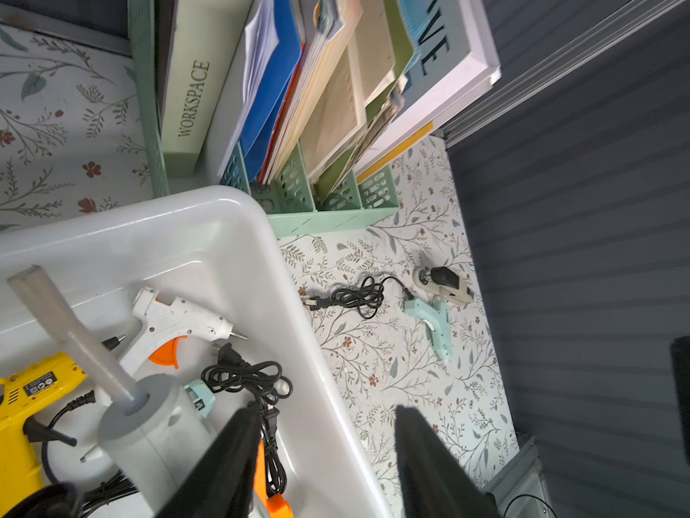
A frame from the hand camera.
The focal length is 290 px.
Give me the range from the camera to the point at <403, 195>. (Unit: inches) 23.9 inches.
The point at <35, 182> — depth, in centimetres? 26.6 centimetres.
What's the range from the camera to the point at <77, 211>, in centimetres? 28.2 centimetres.
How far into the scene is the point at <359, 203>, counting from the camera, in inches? 16.1 inches.
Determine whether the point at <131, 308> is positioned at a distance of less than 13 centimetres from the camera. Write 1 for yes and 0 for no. 0
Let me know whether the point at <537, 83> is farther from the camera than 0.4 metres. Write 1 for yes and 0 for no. 1
